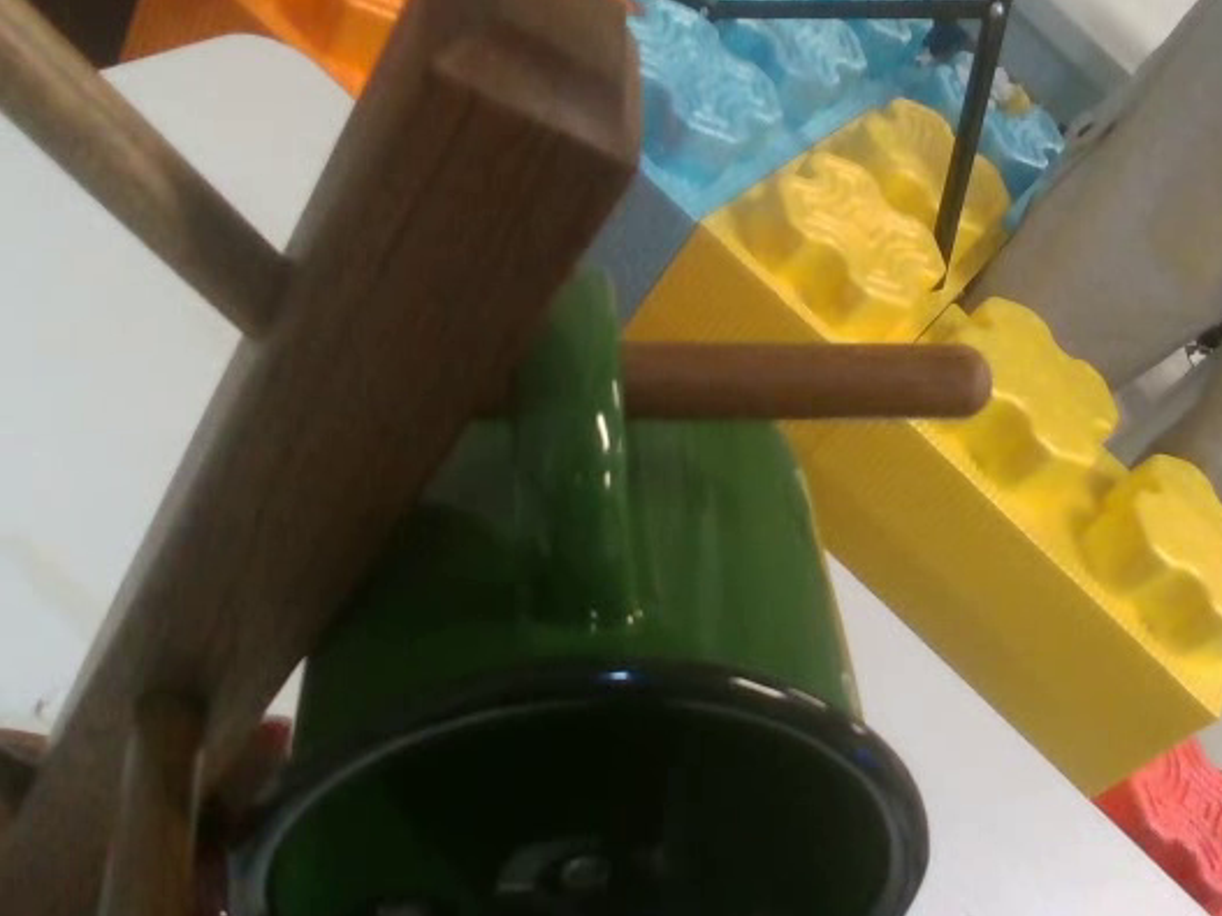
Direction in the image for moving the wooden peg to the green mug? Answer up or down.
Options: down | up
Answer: down
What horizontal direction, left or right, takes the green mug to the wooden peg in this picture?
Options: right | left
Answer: right
